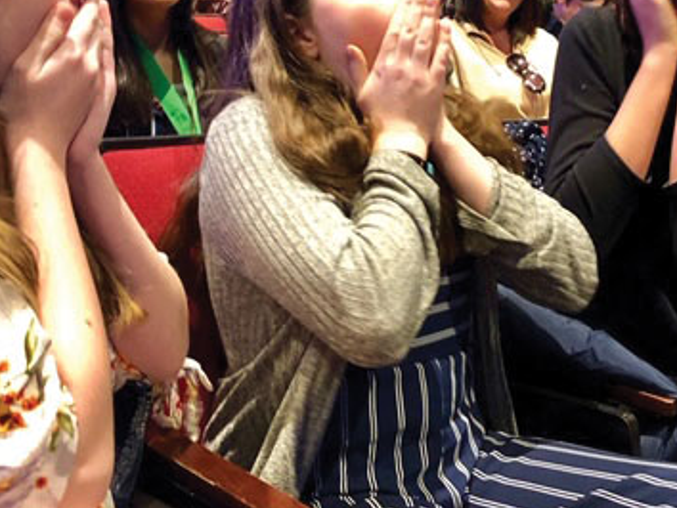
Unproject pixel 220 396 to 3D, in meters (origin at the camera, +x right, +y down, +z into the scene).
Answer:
(-0.18, 0.21, 1.52)

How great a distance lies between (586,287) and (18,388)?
96cm

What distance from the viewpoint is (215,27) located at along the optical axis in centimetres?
433

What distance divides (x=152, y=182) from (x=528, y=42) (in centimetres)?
279

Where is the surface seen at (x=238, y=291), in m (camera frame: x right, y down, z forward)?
(-0.14, 0.05, 1.45)

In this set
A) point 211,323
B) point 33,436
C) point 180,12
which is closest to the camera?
point 33,436

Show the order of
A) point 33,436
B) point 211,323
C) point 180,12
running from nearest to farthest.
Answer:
point 33,436, point 211,323, point 180,12

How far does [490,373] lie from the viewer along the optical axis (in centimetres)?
162

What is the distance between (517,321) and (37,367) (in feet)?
3.23

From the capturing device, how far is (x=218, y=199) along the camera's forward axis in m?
1.40

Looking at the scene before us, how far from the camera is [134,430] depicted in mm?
1303

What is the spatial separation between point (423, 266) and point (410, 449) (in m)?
0.29

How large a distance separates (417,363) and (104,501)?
1.69 feet

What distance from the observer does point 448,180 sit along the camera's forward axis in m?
1.52

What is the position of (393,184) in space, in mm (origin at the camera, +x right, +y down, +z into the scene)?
(75, -96, 1358)

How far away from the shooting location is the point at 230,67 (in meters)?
1.60

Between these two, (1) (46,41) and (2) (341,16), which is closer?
(1) (46,41)

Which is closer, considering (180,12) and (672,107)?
(672,107)

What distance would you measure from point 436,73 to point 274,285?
39cm

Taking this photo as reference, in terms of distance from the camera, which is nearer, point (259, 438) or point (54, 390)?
point (54, 390)

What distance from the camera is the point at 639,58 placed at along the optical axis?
5.98ft

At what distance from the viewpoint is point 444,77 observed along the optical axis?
1.45m

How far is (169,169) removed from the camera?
1.77m
